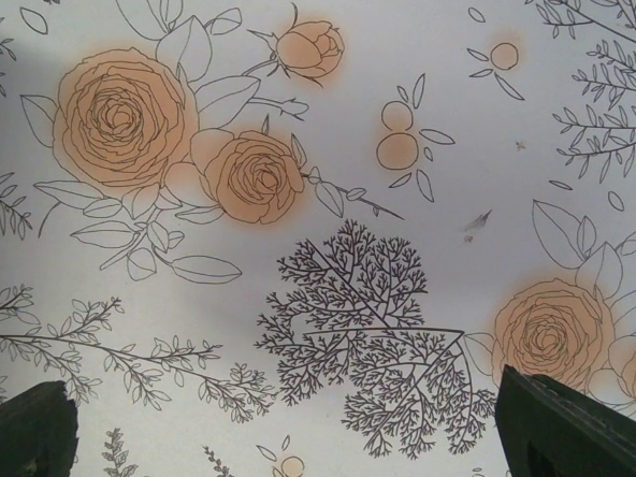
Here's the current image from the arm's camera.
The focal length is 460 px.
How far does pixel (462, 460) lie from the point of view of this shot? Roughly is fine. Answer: 15 cm
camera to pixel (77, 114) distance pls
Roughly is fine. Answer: 13 cm
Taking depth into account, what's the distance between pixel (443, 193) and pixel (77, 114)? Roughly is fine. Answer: 11 cm
